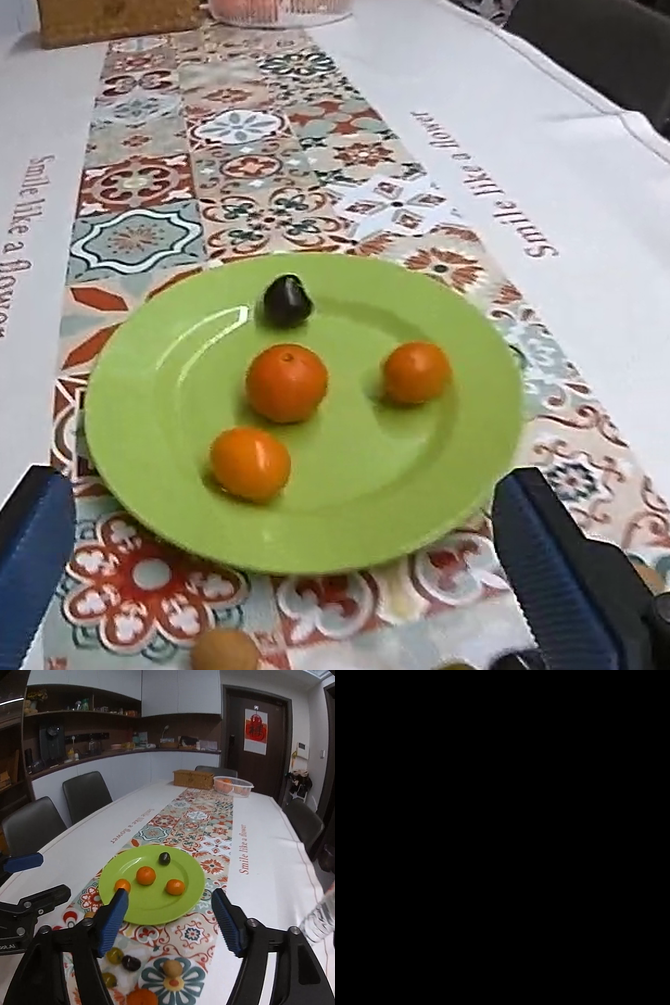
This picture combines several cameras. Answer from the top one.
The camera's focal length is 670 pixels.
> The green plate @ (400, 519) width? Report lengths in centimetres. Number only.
21.5
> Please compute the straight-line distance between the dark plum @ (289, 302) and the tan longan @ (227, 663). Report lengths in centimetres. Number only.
20.7
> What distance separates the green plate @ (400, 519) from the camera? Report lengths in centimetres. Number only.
26.7
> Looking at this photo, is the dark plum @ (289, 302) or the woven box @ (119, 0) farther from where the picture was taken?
woven box
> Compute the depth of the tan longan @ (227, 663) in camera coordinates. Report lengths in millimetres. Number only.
213
